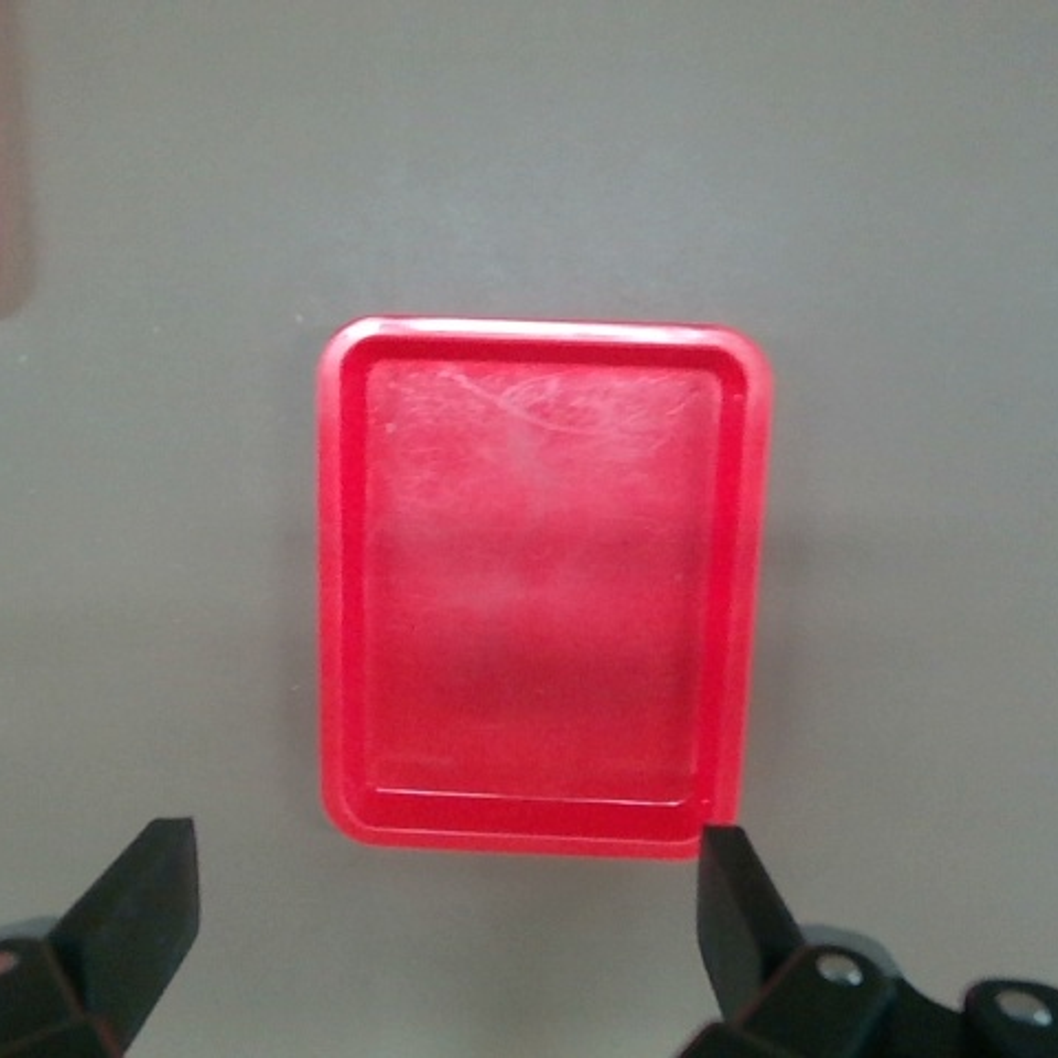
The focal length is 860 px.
the plain red tray @ 543,486 width: 0.262m
the plain red tray @ 543,486 observed depth: 0.534m
